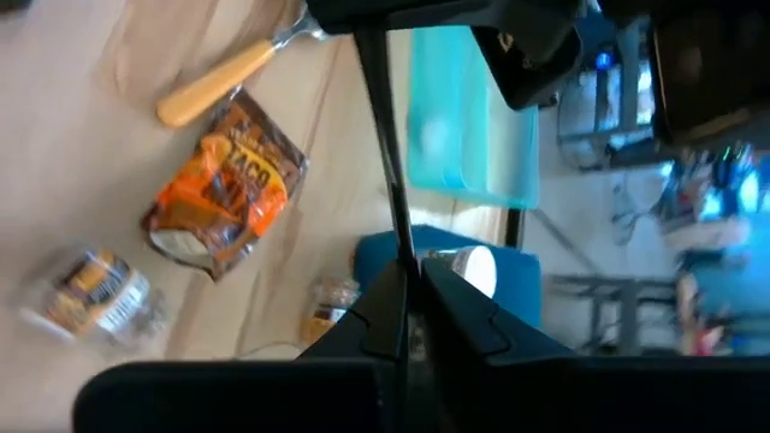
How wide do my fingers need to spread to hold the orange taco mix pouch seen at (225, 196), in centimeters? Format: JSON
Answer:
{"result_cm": 6.3}
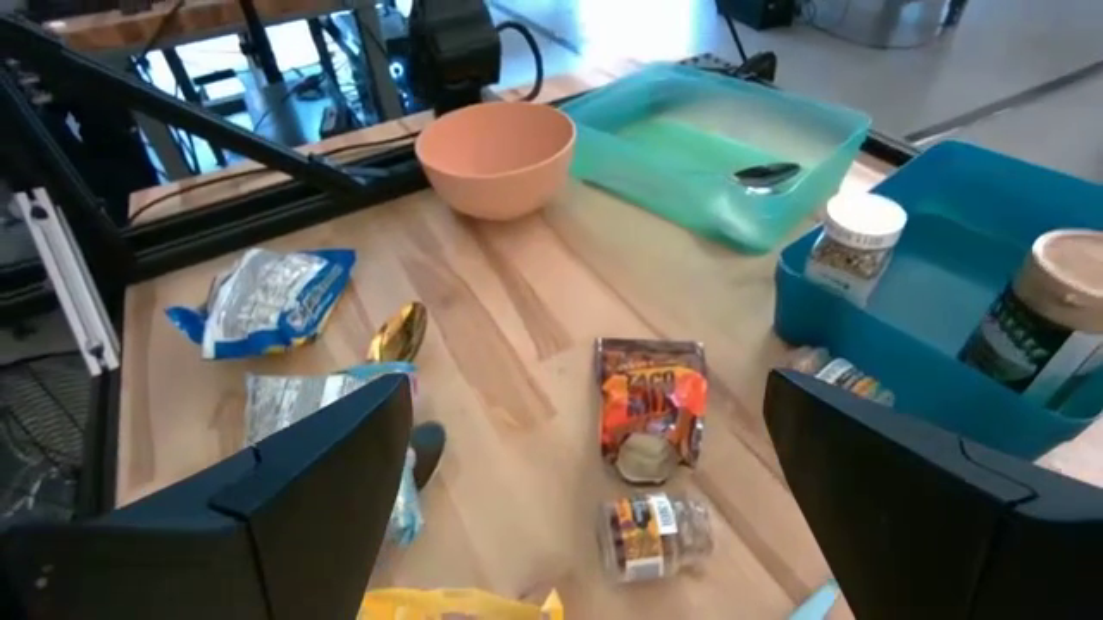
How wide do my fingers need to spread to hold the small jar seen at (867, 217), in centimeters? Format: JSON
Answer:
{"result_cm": 4.5}
